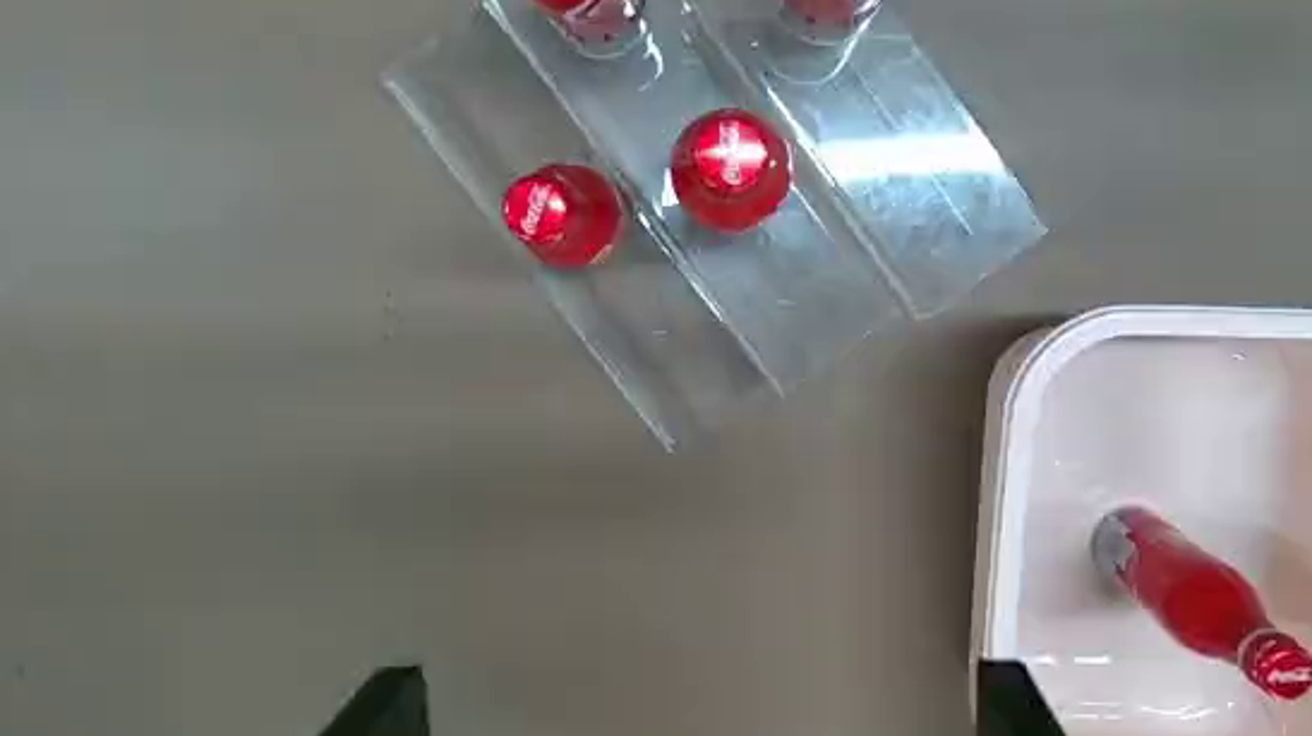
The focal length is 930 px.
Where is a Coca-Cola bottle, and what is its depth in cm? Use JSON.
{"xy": [1200, 600], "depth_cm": 49.3}
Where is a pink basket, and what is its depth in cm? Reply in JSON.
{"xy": [1020, 485], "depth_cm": 46.3}
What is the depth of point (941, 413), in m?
0.598
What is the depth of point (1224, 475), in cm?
60.2
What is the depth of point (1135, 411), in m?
0.596
